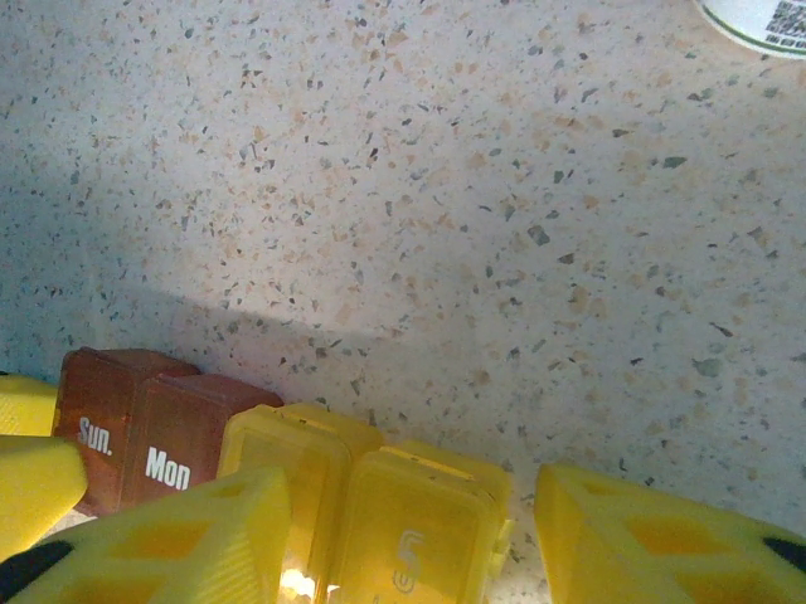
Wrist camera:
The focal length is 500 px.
In a 180-degree rotated copy of this photo, is the gripper to the right of the white pill bottle seen at 768,25?
a) no
b) yes

b)

To separate the white pill bottle seen at 768,25 from the gripper, is it good advice to move the white pill bottle seen at 768,25 toward the camera image's right?
a) no
b) yes

b)

